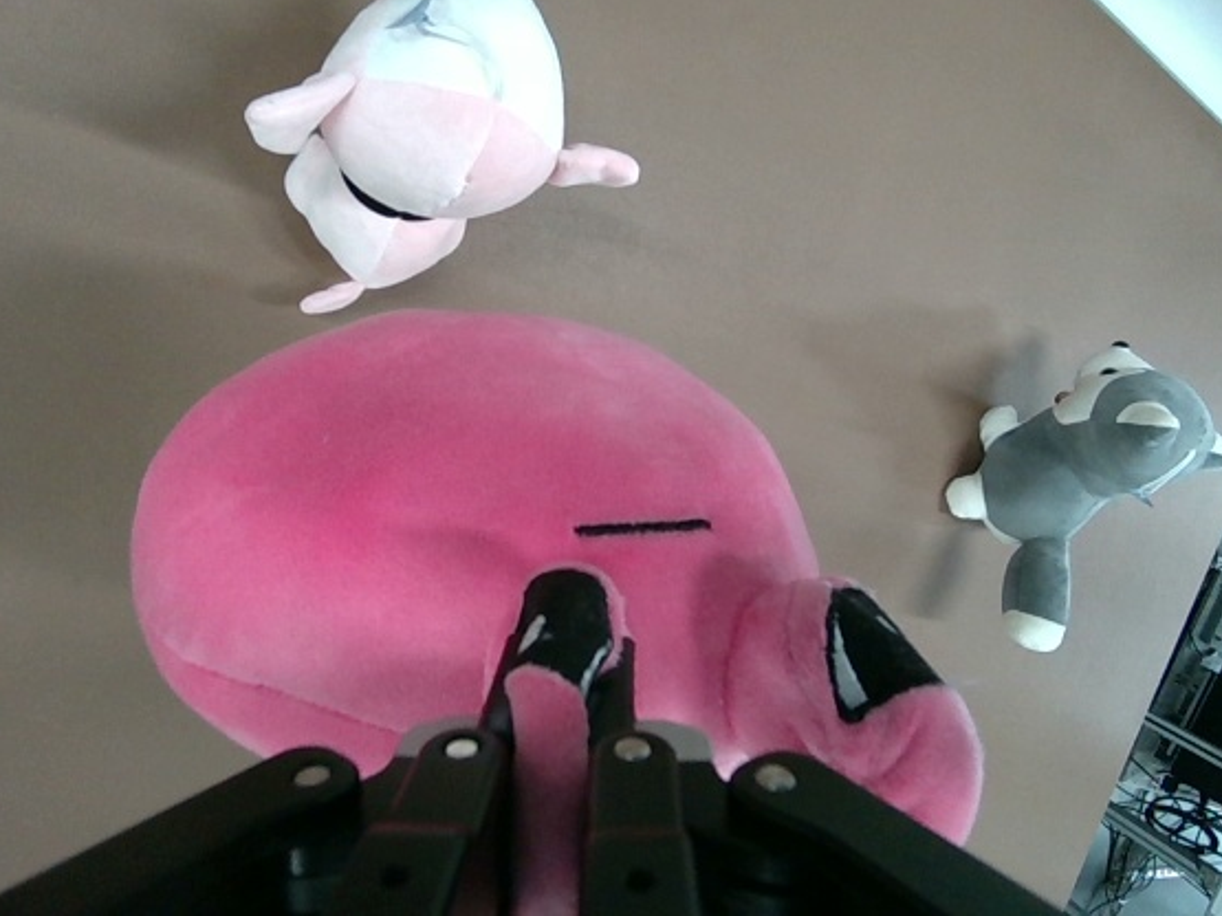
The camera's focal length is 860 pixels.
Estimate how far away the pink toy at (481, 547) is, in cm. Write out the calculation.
Physical span ≈ 15.0 cm
Endpoints: (140, 506), (863, 593)
Apparent span = √((863 − 140)² + (593 − 506)²) = 728 px
Distance from the camera = focal length × physical span ÷ apparent span = 860 × 15.0 ÷ 728 = 17.7 cm
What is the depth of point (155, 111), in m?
0.416
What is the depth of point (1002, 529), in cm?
76.5
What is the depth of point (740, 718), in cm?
15.6
